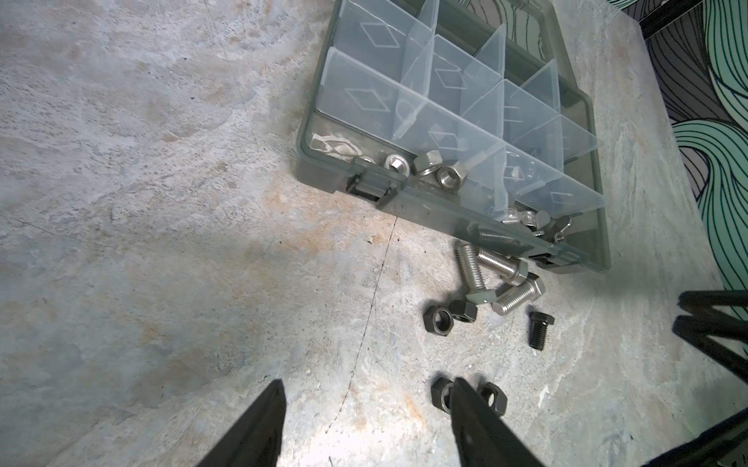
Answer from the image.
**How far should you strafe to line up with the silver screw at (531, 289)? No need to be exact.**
I'd say 6 inches right.

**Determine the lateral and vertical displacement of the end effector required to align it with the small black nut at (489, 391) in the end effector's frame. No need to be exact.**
You'd go 4 inches right and 4 inches down.

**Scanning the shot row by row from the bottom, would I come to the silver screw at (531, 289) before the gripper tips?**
No.

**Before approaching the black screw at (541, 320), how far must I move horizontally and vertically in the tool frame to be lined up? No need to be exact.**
The gripper should go 7 inches right and 3 inches down.

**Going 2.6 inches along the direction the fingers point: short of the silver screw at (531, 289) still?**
yes

